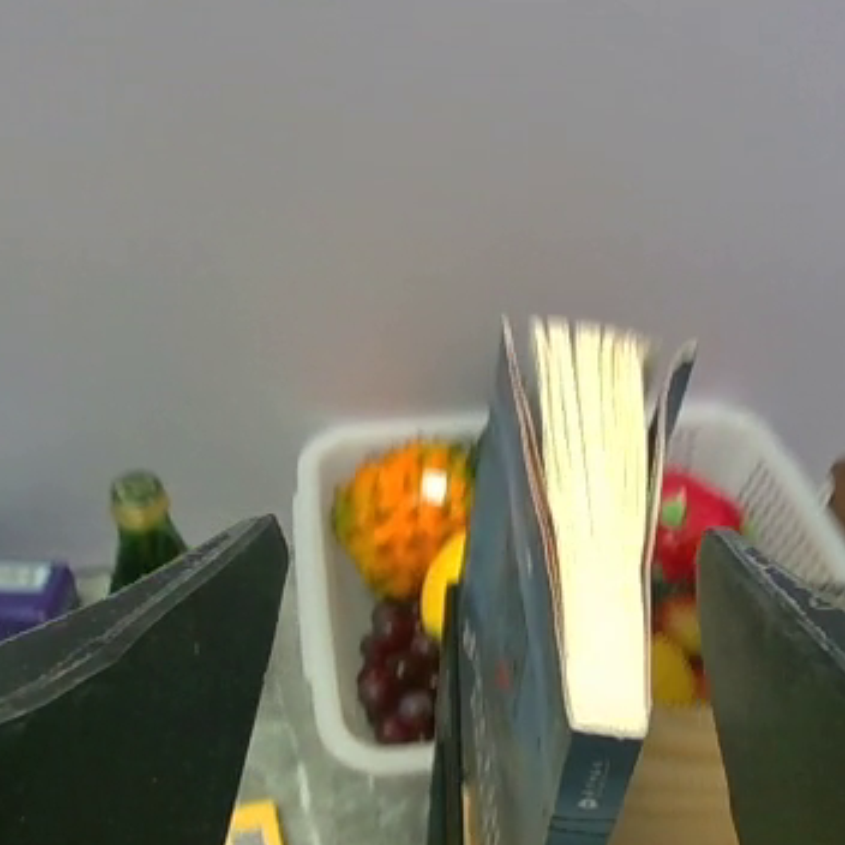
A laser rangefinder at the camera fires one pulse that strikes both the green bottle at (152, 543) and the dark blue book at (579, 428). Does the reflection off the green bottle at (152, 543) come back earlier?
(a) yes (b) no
b
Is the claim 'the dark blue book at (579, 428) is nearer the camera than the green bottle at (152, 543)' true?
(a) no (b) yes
b
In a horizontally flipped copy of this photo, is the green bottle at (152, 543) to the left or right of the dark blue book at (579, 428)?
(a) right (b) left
a
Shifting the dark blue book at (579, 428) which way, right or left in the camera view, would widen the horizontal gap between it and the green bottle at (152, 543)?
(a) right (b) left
a
